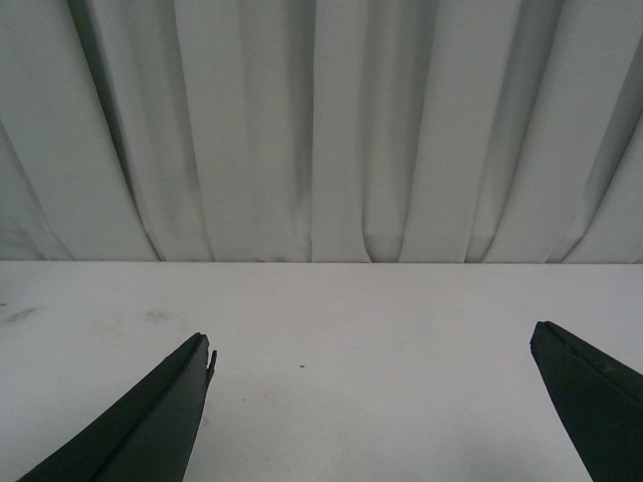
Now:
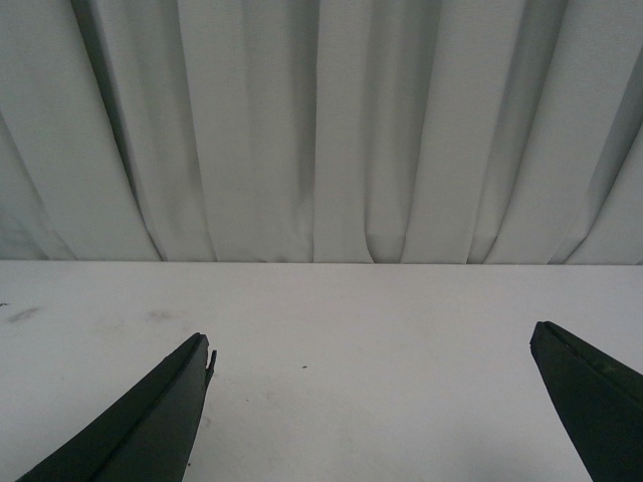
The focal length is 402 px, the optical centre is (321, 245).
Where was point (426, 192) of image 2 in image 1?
[423, 191]
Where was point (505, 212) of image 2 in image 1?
[503, 211]
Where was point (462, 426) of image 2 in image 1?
[460, 424]
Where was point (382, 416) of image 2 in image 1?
[380, 415]
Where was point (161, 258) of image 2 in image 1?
[159, 258]
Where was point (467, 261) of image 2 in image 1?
[465, 260]
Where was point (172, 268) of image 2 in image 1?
[170, 268]
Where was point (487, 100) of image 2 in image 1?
[484, 99]
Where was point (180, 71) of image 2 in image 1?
[177, 71]
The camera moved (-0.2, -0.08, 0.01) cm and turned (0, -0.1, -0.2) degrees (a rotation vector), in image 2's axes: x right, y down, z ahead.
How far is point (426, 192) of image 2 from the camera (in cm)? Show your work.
Same point in image 1: (423, 191)
Lens distortion: small
With the camera's turn undone = (423, 191) rotated by (0, 0.1, 0.2) degrees = (424, 191)
Shift in x = 424 - 426 = -2 px, too small to triangulate
Depth by eye ≈ 51.4 cm
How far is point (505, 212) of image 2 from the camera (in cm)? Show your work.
Same point in image 1: (503, 211)
Lens distortion: small
With the camera's turn undone = (503, 211) rotated by (0, 0.1, 0.2) degrees = (504, 212)
Shift in x = 504 - 505 = -1 px, too small to triangulate
Depth by eye ≈ 53.9 cm
